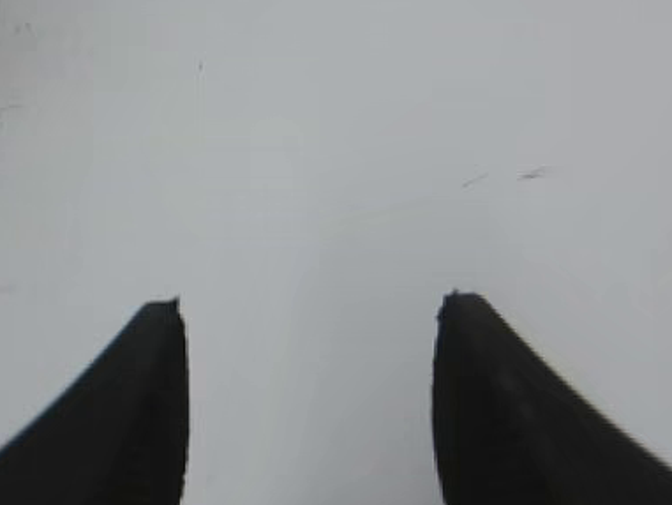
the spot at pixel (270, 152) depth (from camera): 39.3 cm
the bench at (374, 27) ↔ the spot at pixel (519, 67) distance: 7.4 cm
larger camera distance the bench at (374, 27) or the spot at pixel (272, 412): the bench at (374, 27)
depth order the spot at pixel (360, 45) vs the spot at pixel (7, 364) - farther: the spot at pixel (360, 45)
